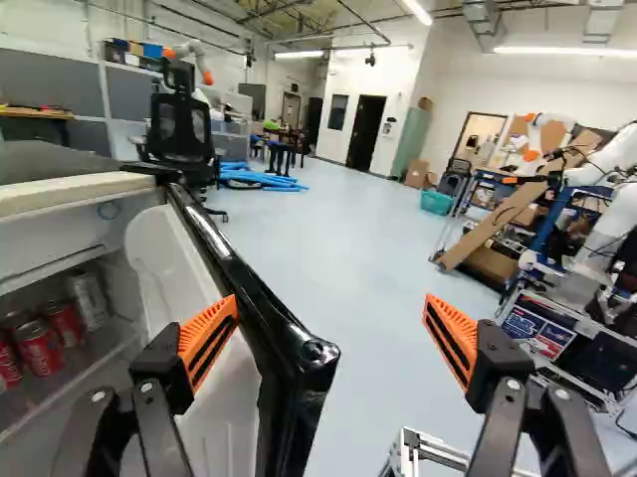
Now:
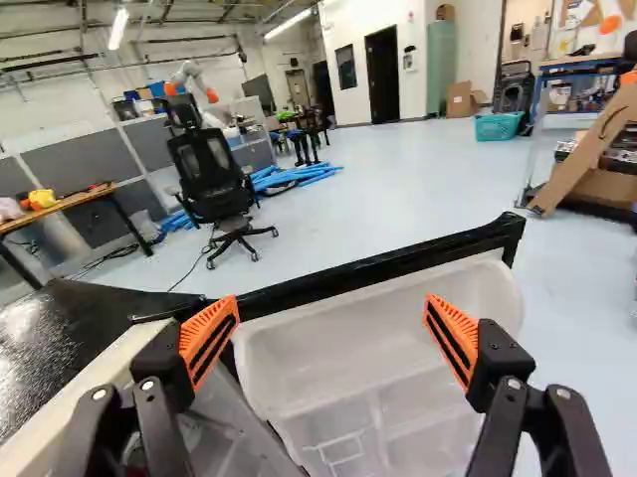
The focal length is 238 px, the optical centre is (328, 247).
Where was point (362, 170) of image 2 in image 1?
[323, 197]
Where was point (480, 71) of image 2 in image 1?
[438, 158]
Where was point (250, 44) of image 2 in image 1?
[260, 54]
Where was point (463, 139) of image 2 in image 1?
[409, 204]
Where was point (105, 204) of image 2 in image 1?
[51, 128]
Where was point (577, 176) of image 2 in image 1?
[473, 248]
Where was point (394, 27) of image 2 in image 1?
[385, 98]
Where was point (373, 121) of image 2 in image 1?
[346, 164]
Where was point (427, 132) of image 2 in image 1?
[386, 189]
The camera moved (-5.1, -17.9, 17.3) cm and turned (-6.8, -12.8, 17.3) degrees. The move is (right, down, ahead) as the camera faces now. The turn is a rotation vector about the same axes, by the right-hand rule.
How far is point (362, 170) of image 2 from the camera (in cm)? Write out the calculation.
Same point in image 1: (323, 197)
Lens distortion: small
Without the rotation = (323, 197) rotated by (6.8, 12.8, -17.3) degrees = (357, 162)
Shift in y = 162 - 170 = -8 px, too small to triangulate
Depth ≈ 342.8 cm
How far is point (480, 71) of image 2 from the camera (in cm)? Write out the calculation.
Same point in image 1: (438, 158)
Lens distortion: small
Without the rotation = (438, 158) rotated by (6.8, 12.8, -17.3) degrees = (476, 65)
Shift in y = 65 - 71 = -6 px, too small to triangulate
Depth ≈ 531.7 cm
